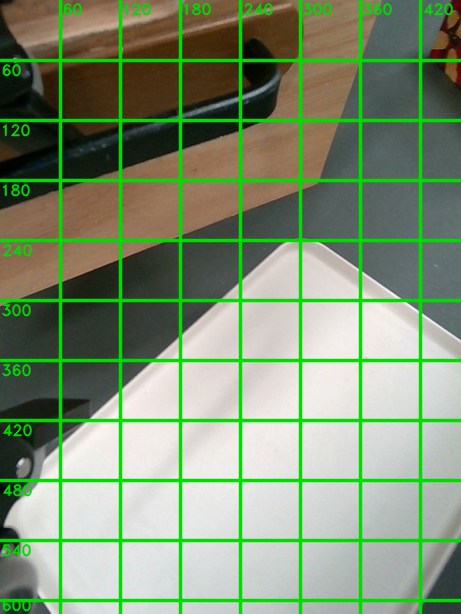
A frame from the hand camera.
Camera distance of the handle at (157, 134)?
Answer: About 12.8 cm.
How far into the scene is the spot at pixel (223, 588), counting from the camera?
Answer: The depth is 29.0 cm.
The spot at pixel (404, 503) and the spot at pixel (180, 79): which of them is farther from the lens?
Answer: I think the spot at pixel (404, 503).
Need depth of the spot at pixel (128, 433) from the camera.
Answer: That's 33.8 cm.
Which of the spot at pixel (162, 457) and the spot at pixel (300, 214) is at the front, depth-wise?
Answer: That would be the spot at pixel (162, 457).
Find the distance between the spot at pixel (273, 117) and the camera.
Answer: That's 22.1 cm.
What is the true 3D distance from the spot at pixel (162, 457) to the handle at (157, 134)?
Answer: approx 27.1 cm
